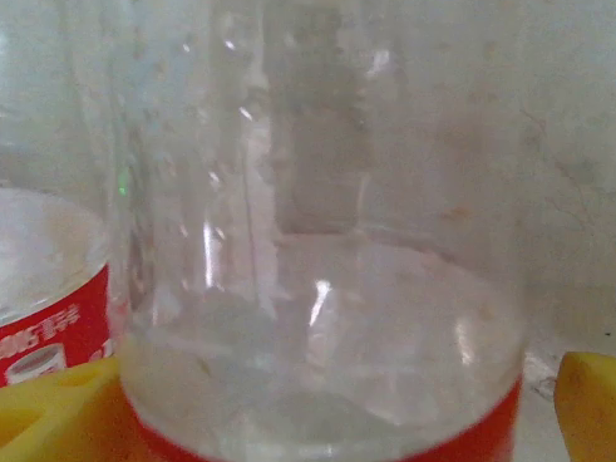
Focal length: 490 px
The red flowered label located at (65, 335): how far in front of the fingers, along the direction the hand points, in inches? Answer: Along where the gripper points, the separation between its tips and the red flowered label located at (65, 335) is 0.4 in.
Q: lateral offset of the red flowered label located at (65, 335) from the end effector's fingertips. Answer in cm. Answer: Taken left-right from the claw, the red flowered label located at (65, 335) is located 6.1 cm left.
